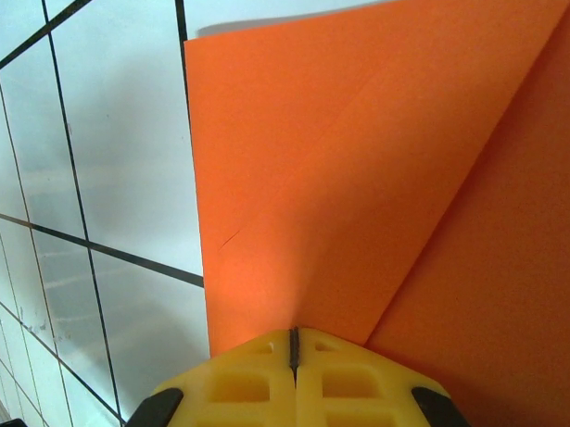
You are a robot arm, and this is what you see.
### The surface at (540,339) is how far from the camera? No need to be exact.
6 cm

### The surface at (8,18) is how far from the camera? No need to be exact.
19 cm

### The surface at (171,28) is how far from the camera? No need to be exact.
10 cm

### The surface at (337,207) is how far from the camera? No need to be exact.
8 cm

